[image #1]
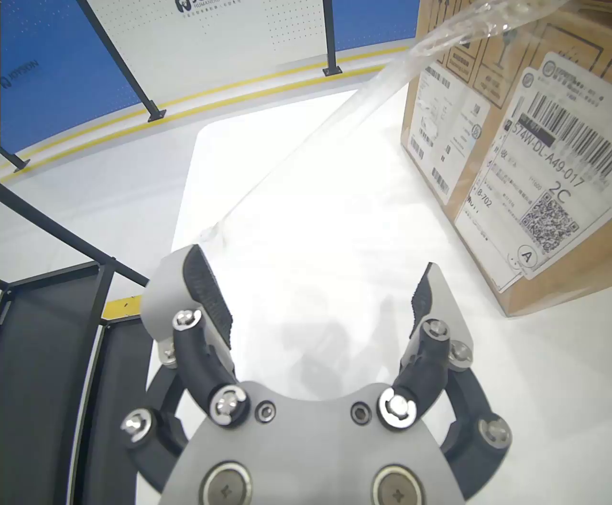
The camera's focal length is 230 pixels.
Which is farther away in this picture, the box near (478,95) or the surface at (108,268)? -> surface at (108,268)
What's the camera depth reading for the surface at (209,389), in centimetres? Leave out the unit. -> 6.5
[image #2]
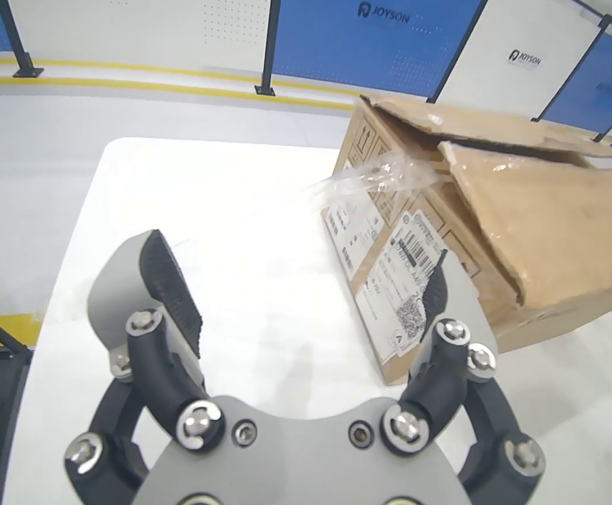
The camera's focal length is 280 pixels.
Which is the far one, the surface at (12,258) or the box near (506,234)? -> surface at (12,258)
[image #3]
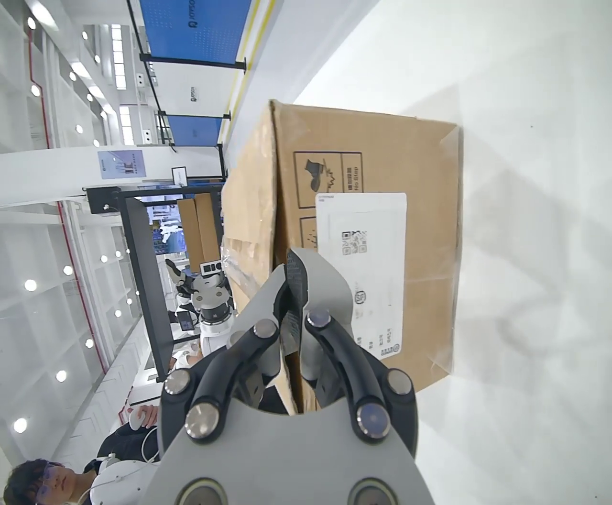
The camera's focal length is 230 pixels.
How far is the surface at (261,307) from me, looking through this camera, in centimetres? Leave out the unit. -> 9.7
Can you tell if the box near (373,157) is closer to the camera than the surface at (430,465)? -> Yes
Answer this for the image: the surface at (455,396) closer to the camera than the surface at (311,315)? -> No
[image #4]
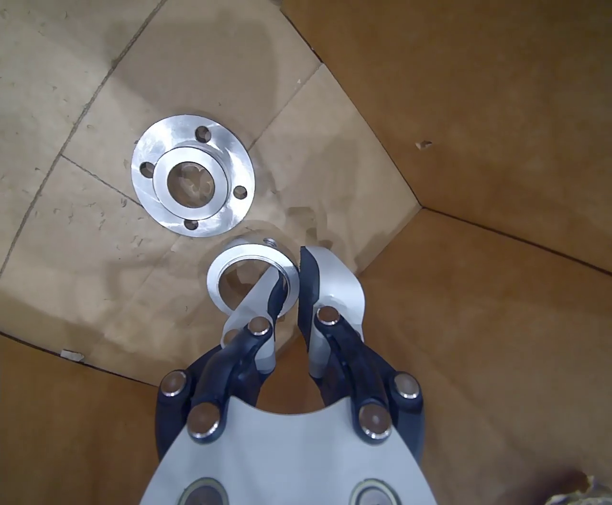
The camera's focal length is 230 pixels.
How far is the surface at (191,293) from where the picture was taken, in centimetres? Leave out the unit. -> 14.9
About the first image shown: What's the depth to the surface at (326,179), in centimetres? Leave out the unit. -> 27.7
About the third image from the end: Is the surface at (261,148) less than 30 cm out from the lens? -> No
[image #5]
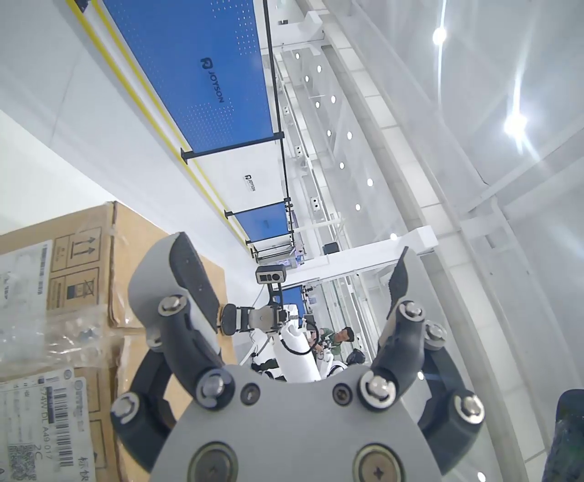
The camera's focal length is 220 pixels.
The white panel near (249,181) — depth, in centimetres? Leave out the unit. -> 304.7
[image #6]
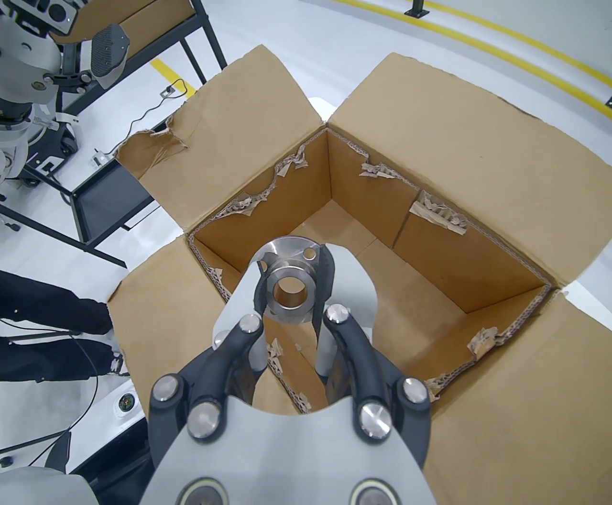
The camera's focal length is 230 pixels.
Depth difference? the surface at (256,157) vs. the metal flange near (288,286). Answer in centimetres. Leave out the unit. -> 16.5
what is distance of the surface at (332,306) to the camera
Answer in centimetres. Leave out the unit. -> 8.7
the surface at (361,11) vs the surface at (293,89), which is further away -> surface at (361,11)
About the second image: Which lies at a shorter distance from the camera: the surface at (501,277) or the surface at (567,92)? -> surface at (501,277)
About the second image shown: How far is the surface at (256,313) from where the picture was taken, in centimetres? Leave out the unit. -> 28.2
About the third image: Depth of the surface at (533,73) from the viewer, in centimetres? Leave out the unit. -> 12.7
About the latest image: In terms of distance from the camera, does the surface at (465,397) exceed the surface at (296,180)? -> No
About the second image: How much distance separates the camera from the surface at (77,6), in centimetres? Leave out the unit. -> 138.2
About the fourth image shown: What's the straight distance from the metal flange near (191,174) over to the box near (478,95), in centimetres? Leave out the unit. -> 12.5
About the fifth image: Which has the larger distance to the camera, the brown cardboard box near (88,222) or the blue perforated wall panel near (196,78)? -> blue perforated wall panel
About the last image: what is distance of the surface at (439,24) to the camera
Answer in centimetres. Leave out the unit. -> 148.5
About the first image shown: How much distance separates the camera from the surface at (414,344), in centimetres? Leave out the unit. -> 8.2
